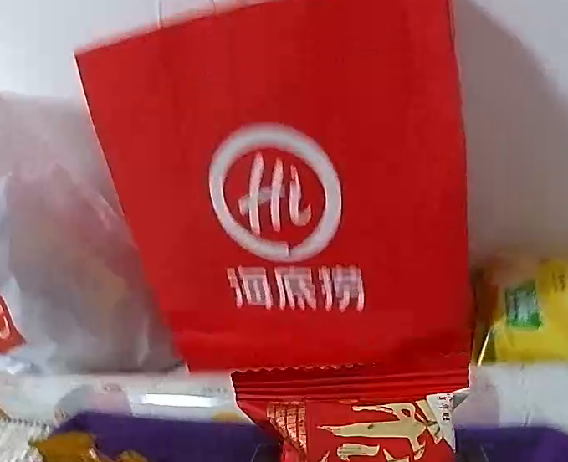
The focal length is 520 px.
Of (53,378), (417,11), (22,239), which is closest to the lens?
(417,11)

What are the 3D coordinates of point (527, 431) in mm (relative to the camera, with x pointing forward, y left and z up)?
(244, -133, -108)

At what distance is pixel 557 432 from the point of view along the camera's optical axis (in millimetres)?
236

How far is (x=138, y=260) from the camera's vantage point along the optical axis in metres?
0.42

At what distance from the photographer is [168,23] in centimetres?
27.5

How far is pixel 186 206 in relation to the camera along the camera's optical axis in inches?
12.99

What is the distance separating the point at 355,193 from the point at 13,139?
266 mm

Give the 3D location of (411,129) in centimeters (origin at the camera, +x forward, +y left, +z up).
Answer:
(25.8, -6.4, 5.4)

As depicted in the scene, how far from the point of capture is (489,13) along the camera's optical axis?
0.31 m

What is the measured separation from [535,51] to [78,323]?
15.49 inches

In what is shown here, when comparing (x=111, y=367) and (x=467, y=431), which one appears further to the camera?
(x=111, y=367)

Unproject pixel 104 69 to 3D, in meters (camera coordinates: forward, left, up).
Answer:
(0.297, 0.112, 0.102)

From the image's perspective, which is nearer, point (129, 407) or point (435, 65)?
point (435, 65)

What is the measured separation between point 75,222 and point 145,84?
0.15 meters

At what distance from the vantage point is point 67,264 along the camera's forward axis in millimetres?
375

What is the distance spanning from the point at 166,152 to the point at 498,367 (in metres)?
0.24

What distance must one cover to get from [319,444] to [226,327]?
273 mm

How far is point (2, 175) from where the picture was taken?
0.34 m

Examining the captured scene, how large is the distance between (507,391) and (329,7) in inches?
9.19

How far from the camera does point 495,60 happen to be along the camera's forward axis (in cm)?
32.8

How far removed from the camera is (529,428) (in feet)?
0.81

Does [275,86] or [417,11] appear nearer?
[417,11]

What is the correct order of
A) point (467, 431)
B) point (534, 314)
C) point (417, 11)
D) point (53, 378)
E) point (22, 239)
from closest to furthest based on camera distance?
point (417, 11) → point (467, 431) → point (534, 314) → point (22, 239) → point (53, 378)
